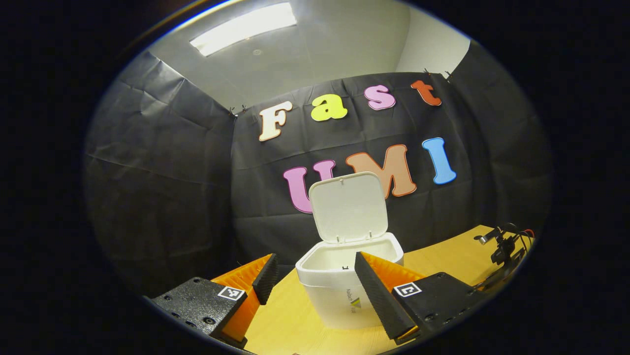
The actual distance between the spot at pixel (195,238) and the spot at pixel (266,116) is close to 0.95 m.
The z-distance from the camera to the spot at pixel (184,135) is 0.55 m.
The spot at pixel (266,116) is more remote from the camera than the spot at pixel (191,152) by 0.36 m.
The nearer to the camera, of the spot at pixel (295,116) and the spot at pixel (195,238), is the spot at pixel (195,238).
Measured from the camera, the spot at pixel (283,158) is 0.87 m away.
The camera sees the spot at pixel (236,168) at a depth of 0.94 m.
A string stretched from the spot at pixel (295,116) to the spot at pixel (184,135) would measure 0.66 m.
